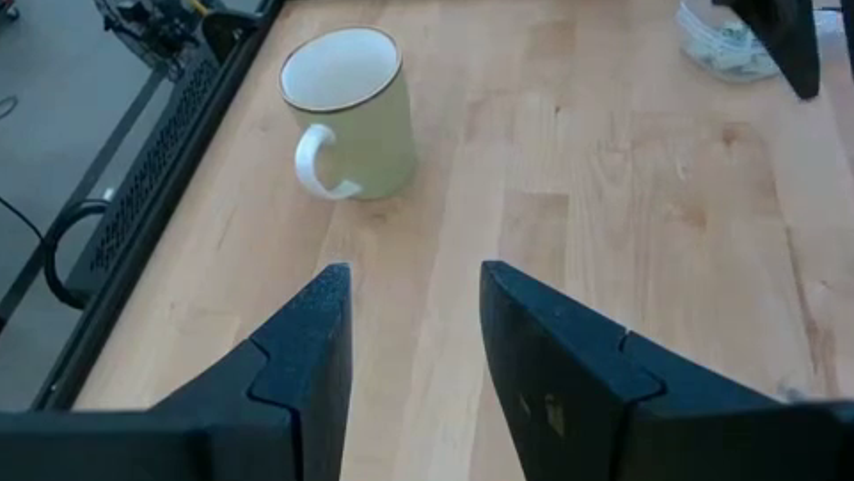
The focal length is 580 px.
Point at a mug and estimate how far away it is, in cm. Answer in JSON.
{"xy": [343, 77], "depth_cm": 41.8}
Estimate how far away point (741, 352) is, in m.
0.345
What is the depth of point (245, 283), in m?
0.469
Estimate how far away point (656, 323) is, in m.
0.368
